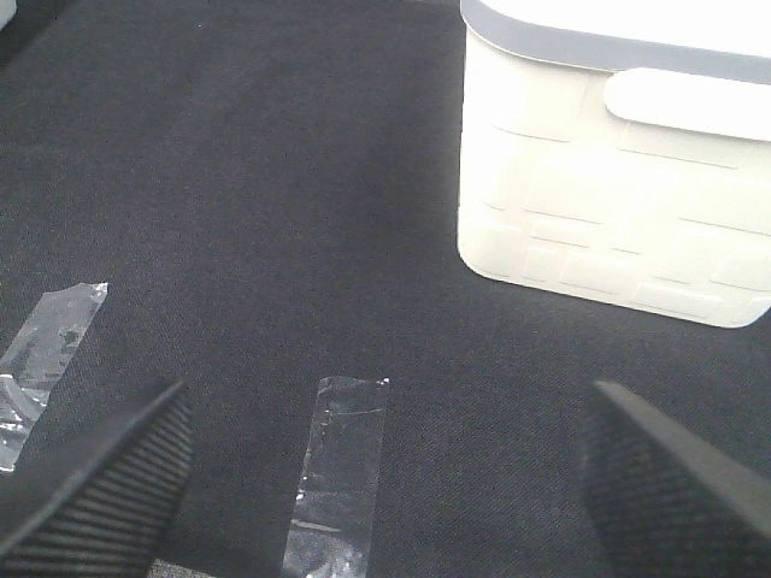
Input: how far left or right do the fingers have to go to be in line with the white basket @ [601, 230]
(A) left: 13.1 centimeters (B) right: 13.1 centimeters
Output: B
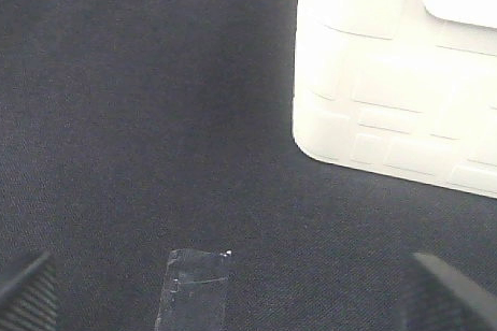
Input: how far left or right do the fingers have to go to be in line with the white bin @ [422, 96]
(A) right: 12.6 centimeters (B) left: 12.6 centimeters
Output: A
